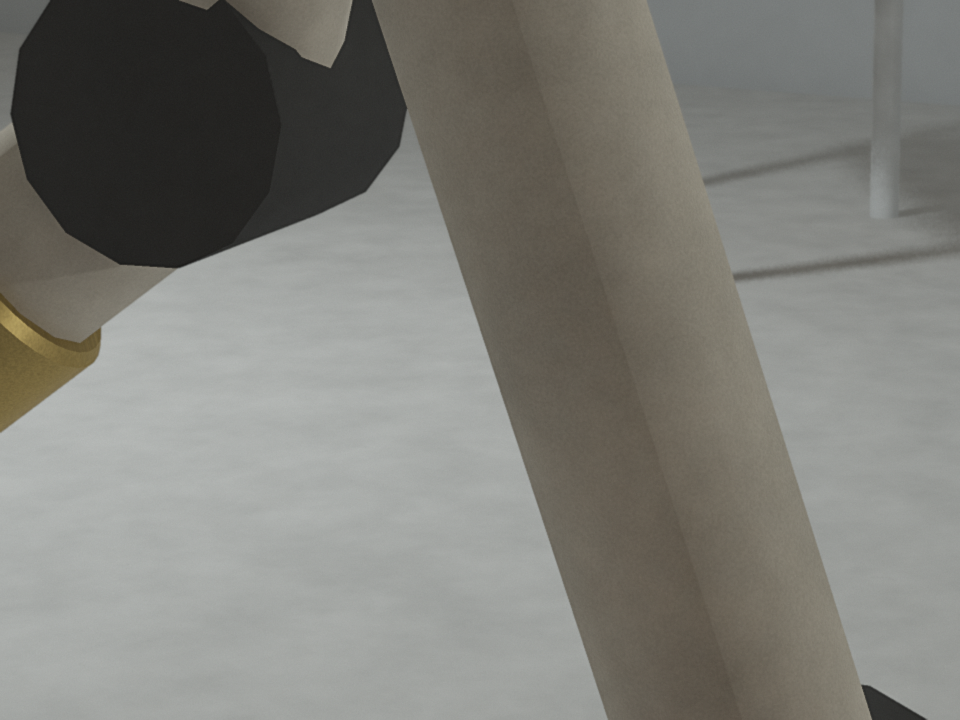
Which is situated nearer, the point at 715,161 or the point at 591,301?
the point at 591,301

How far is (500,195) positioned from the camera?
458mm

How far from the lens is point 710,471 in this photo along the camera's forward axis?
1.517 ft

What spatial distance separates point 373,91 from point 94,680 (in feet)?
1.66

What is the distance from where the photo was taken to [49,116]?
21.35 inches

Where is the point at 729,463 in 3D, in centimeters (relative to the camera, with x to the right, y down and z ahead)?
(5.3, 2.2, 46.4)

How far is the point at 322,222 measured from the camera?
220.6 centimetres

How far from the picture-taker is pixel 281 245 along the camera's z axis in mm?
2084

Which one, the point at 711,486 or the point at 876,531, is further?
the point at 876,531

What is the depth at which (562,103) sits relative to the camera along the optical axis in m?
0.45

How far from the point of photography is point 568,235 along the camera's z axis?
455 mm

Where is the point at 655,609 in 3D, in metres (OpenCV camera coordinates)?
(0.038, 0.053, 0.466)

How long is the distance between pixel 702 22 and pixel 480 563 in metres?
2.29

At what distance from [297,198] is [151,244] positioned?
39 millimetres

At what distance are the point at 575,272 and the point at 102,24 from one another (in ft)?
0.49

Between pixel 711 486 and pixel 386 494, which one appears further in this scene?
pixel 386 494

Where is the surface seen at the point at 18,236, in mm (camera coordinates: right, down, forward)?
(-118, -32, 555)

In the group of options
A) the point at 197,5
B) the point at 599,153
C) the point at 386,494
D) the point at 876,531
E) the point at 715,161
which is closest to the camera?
the point at 599,153

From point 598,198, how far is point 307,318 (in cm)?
131.6

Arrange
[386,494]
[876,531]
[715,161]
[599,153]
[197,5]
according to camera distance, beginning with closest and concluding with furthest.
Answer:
1. [599,153]
2. [197,5]
3. [876,531]
4. [386,494]
5. [715,161]

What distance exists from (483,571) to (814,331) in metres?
0.61

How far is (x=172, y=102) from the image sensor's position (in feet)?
1.74

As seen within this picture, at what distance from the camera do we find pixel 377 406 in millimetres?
1480
